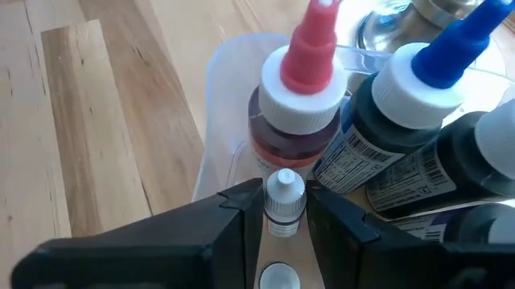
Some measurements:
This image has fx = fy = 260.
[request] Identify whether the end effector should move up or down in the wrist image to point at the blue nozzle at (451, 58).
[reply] up
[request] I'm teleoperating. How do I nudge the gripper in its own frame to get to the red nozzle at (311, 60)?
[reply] right by 0.3 cm, up by 5.2 cm and back by 2.2 cm
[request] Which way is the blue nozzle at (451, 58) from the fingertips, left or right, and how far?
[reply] right by 4.1 cm
